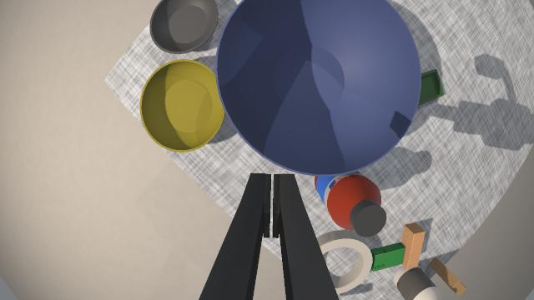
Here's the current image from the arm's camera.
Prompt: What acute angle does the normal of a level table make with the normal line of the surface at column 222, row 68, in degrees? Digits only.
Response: 85

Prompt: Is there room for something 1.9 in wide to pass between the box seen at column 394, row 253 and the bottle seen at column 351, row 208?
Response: yes

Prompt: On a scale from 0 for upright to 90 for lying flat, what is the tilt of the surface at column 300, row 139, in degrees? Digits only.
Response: 37

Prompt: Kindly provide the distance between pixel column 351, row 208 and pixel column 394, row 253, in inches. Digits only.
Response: 7.4

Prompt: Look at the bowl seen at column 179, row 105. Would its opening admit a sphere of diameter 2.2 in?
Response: yes

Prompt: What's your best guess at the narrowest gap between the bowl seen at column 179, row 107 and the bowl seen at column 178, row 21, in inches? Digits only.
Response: 0.3

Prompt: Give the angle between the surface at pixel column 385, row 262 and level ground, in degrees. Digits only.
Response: 0

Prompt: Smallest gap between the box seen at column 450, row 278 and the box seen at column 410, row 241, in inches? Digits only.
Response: 2.3

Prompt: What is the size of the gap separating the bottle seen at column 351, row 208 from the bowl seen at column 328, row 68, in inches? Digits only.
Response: 0.4

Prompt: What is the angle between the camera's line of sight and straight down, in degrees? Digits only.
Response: 10

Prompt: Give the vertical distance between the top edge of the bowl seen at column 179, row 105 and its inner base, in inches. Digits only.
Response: 1.0

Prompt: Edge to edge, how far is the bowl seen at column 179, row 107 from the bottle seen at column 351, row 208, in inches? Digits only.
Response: 5.0

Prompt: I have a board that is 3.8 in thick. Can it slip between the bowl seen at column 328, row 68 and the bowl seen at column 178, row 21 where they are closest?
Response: no

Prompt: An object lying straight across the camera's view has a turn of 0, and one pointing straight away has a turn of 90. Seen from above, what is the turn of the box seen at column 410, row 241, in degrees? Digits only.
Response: 86

